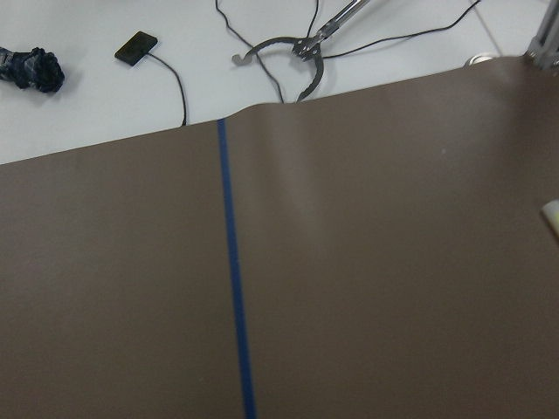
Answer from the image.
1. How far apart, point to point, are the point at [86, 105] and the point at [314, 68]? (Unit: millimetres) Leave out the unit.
372
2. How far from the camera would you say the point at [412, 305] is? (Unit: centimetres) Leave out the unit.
36.7
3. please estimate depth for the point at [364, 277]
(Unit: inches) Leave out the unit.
15.1
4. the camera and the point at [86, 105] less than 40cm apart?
no
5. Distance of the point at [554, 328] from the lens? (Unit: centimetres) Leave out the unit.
33.9
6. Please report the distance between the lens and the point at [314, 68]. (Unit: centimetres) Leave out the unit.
58.0
